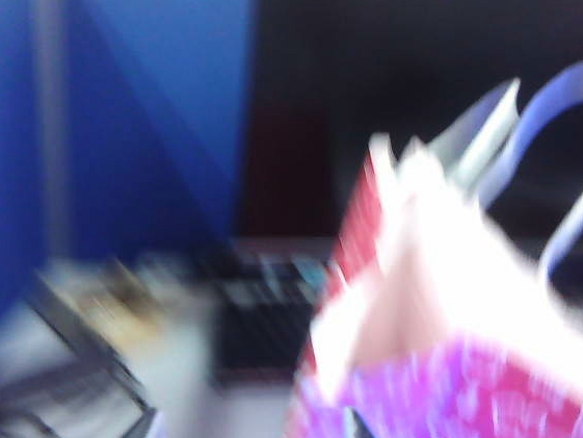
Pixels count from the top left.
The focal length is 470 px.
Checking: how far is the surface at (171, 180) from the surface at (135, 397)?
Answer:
about 304 mm
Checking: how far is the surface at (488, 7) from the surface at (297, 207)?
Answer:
about 266 mm
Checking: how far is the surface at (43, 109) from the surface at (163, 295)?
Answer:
about 275 mm
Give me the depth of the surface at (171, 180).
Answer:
about 675 mm
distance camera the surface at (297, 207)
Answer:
about 494 mm
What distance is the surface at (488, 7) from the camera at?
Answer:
about 454 mm
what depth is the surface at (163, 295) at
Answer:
about 630 mm
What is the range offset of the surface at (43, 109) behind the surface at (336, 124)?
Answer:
about 121 mm
